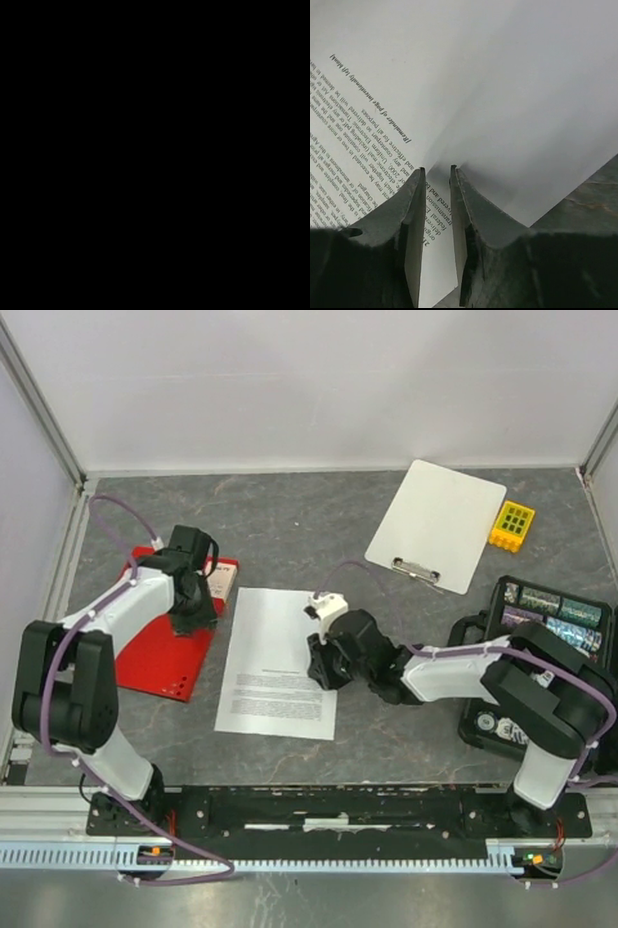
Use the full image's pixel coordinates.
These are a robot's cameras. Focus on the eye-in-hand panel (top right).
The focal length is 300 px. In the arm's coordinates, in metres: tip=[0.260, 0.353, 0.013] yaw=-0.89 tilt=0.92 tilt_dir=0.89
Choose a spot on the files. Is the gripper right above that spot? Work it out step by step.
Files: pixel (357, 64)
Going straight down, the gripper lands at: (441, 173)
Error right in the picture ≈ -0.047 m
Error up in the picture ≈ 0.059 m
Picture right, in the arm's axes = (cos(yaw), sin(yaw)) = (cos(-0.89), sin(-0.89)) = (0.629, -0.777)
Picture up, in the arm's axes = (-sin(yaw), cos(yaw)) = (0.777, 0.629)
Move = error right * picture right + error up * picture up = -0.047 * (0.629, -0.777) + 0.059 * (0.777, 0.629) = (0.016, 0.074) m
New position = tip + move = (0.260, 0.353) + (0.016, 0.074) = (0.276, 0.427) m
Distance to move = sqrt(0.016^2 + 0.074^2) = 0.076 m
Lined up (within 0.02 m)? 0.076 >= 0.02, so no
